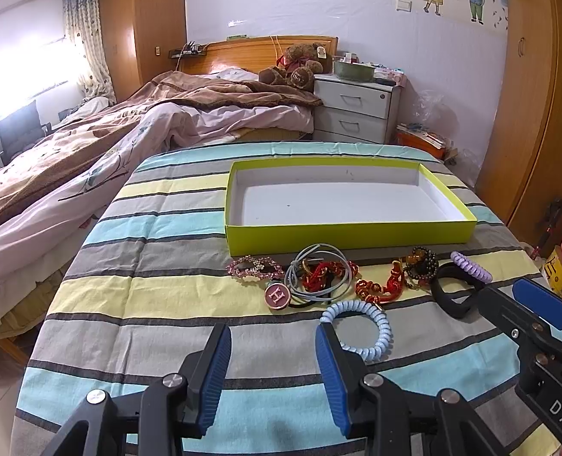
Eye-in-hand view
How much more depth does the spot at pixel (106, 86) have than the spot at pixel (109, 126)? (in cm) Answer: 88.4 cm
Estimate how far from the lens the spot at pixel (303, 405) is. (in cm) Answer: 13.7 cm
Depth reading at the spot at pixel (115, 299)? (in cm) Answer: 19.6 cm
What distance separates the spot at pixel (416, 367) from the camera? (in cm) Answer: 15.3 cm
Along the viewing direction, how far away is the spot at pixel (97, 202)? (in cm) Answer: 53.2 cm
how far between the spot at pixel (115, 299) and the spot at pixel (303, 405)
(in cm) Answer: 18.0 cm
Please give distance of the spot at pixel (97, 202) from the spot at pixel (109, 126). (in cm) Answer: 84.9 cm
